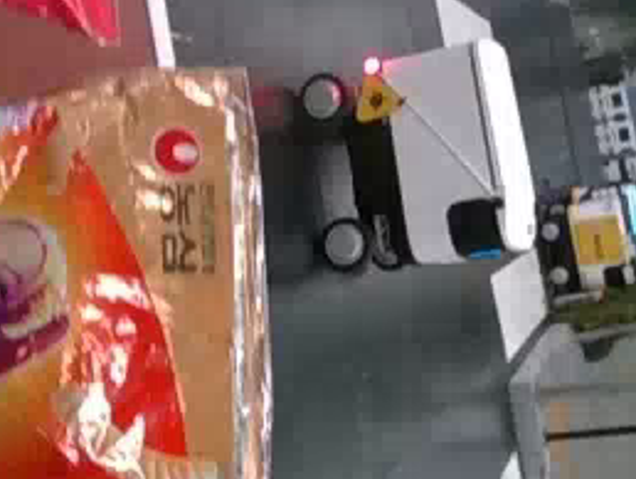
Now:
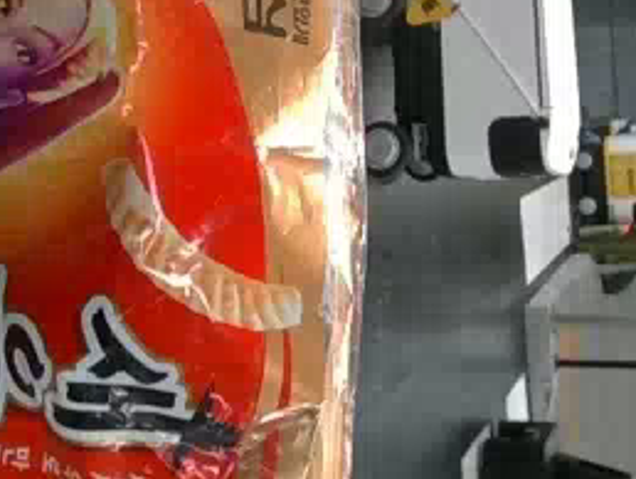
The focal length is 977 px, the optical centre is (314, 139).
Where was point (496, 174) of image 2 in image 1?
[459, 256]
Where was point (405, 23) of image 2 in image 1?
[355, 121]
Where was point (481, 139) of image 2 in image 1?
[441, 224]
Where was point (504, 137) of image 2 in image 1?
[462, 220]
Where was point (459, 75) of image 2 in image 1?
[413, 164]
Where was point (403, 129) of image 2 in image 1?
[365, 223]
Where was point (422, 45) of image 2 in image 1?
[374, 140]
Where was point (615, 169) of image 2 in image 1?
[581, 236]
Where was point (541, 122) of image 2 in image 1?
[496, 202]
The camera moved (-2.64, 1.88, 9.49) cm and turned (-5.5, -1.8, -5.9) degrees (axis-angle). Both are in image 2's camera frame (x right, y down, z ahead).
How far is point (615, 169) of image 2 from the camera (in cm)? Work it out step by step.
Match in image 1: (581, 236)
Lens distortion: small
Corrected for the turn = (581, 236) rotated by (5.5, 1.8, 5.9) degrees = (606, 171)
Shift in x = 606 - 615 = -9 px, too small to triangulate
Depth ≈ 701.3 cm
